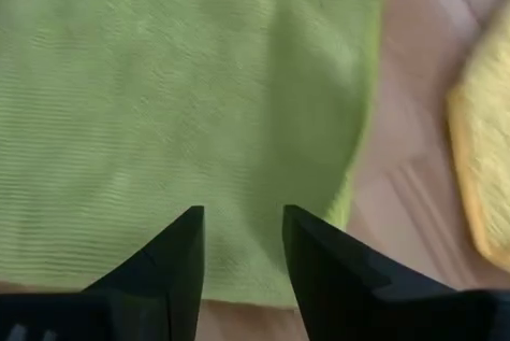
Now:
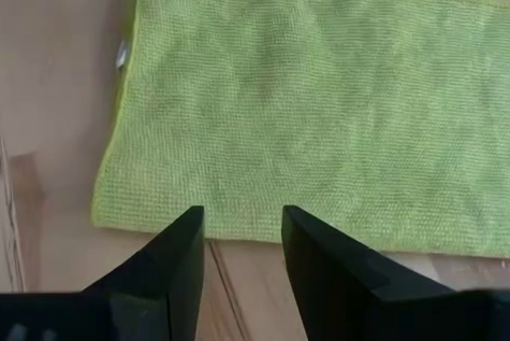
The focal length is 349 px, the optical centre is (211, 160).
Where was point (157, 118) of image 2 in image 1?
out of view
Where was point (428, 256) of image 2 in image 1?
hidden
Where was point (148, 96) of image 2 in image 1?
out of view
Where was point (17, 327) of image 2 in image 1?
on the gripper
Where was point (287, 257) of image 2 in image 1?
on the gripper
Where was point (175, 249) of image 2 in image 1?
on the gripper
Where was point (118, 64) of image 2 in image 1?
out of view
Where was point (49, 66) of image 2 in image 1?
out of view
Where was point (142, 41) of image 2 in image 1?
out of view
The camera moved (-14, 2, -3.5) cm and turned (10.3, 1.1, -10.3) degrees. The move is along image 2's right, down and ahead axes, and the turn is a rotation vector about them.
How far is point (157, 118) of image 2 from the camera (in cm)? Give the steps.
In image 1: out of view, so can't triangulate
Depth ≈ 17.3 cm
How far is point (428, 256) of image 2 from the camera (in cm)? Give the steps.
In image 1: hidden, so can't triangulate
Depth ≈ 16.0 cm
